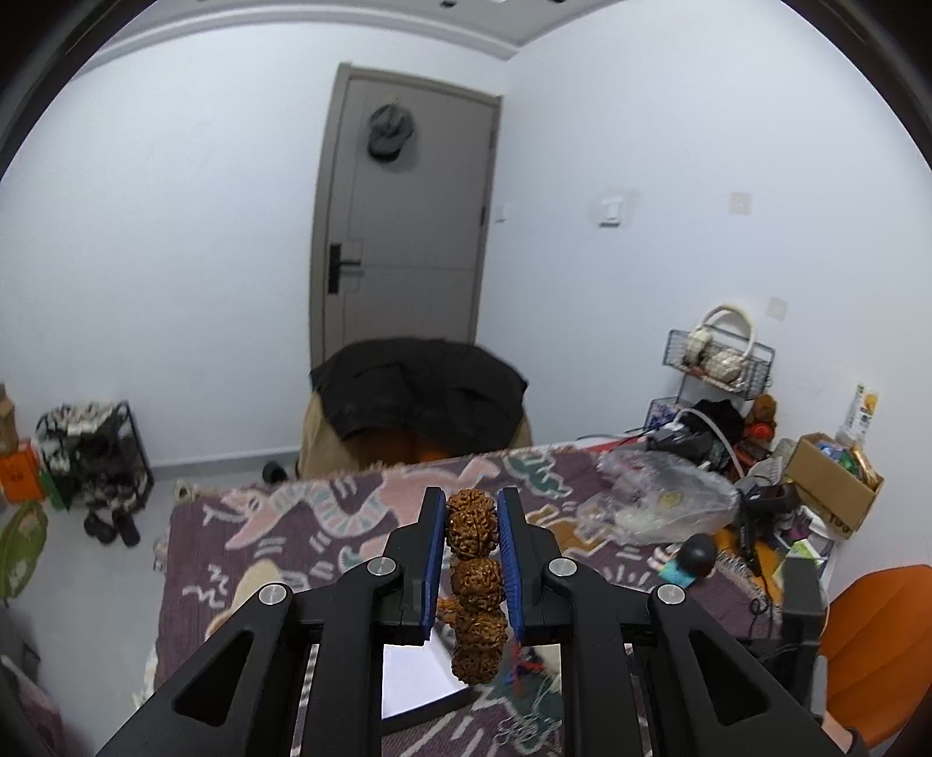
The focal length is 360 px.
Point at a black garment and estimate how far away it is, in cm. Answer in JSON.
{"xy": [451, 392], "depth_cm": 78.2}
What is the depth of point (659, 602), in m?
0.062
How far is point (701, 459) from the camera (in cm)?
53.6
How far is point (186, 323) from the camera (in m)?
1.212
